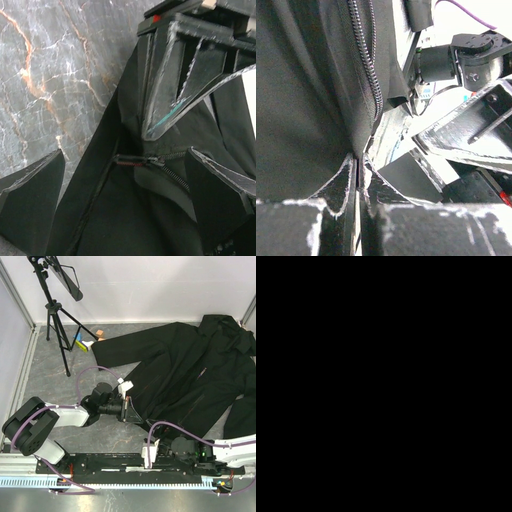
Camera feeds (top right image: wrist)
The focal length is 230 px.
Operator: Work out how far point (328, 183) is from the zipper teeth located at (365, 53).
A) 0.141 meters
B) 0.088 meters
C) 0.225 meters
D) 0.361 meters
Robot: B
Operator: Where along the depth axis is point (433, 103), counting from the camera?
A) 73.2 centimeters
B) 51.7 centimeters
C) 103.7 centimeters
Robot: B
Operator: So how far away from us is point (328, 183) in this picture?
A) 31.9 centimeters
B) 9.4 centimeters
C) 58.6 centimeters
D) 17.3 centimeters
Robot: B
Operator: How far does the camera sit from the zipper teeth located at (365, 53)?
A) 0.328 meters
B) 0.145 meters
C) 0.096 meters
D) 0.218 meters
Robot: B
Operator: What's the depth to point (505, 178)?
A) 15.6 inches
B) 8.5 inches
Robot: B
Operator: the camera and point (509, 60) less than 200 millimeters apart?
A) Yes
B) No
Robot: B
